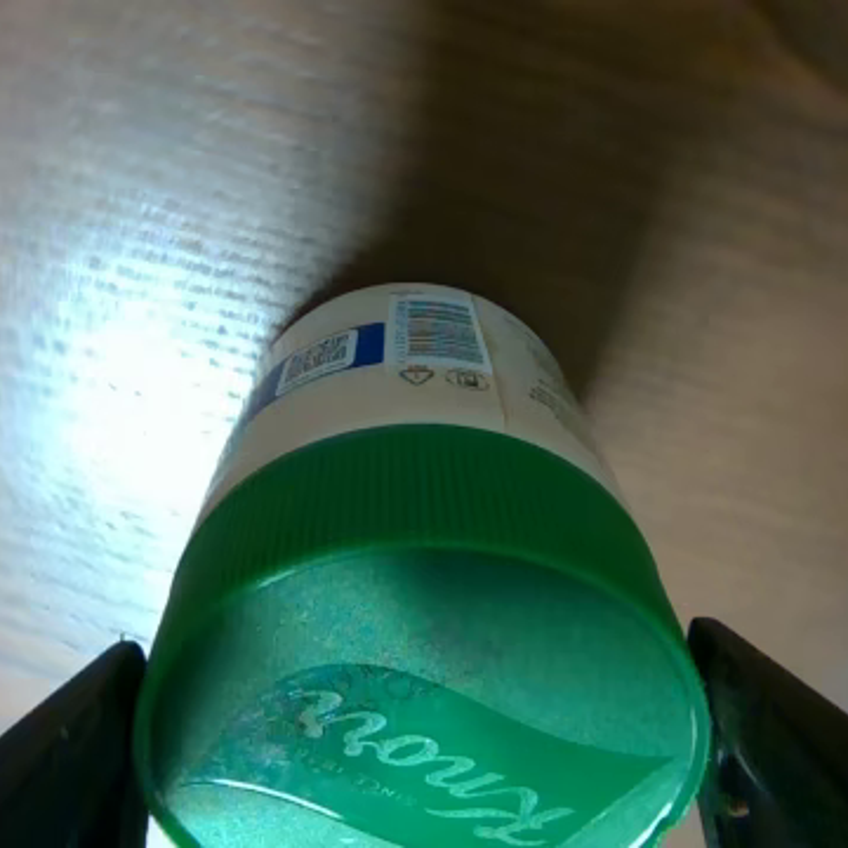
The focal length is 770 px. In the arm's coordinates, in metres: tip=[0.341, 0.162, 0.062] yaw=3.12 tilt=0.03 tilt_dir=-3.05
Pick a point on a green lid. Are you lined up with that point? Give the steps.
Green lid: pixel (420, 686)
Spot straight below the gripper: (398, 701)
Gap right in the picture ≈ 0.002 m
Gap up in the picture ≈ 0.012 m
Picture right, in the arm's axes = (cos(yaw), sin(yaw)) = (cos(3.12), sin(3.12)) = (-1.000, 0.022)
Picture up, in the arm's axes = (-sin(yaw), cos(yaw)) = (-0.022, -1.000)
Move = gap right × picture right + gap up × picture up = 0.002 × (-1.000, 0.022) + 0.012 × (-0.022, -1.000) = (-0.002, -0.012) m
New position = tip + move = (0.341, 0.162) + (-0.002, -0.012) = (0.339, 0.150) m
Distance to move = √((-0.002)² + (-0.012)²) = 0.012 m
Lined up (within 0.02 m)? 0.012 < 0.02, so yes
